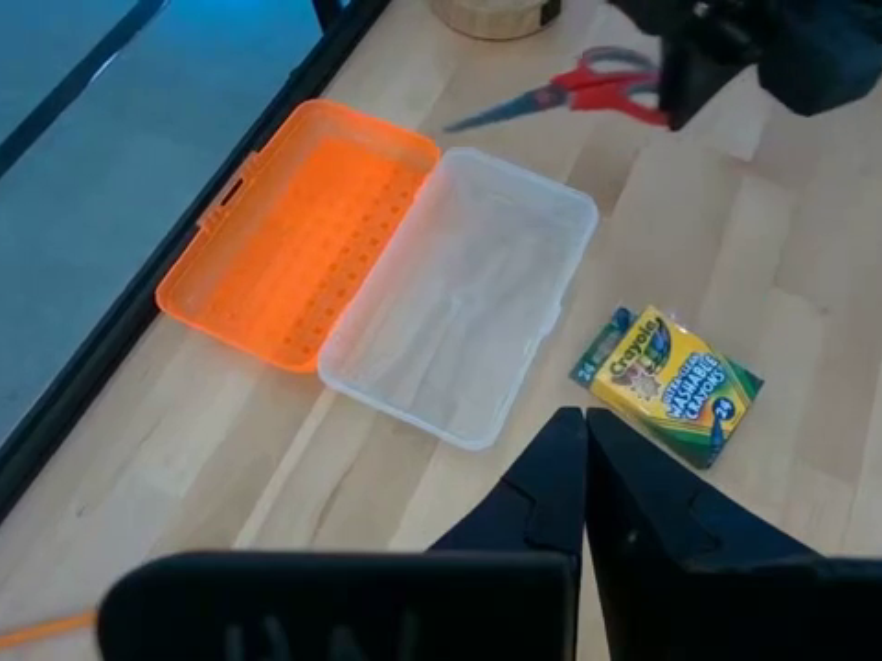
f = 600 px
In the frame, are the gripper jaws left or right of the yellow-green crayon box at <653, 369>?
left
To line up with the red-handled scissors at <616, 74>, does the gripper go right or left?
right
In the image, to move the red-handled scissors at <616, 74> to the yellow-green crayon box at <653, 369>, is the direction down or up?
down
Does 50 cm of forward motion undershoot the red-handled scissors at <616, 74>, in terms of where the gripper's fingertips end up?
no
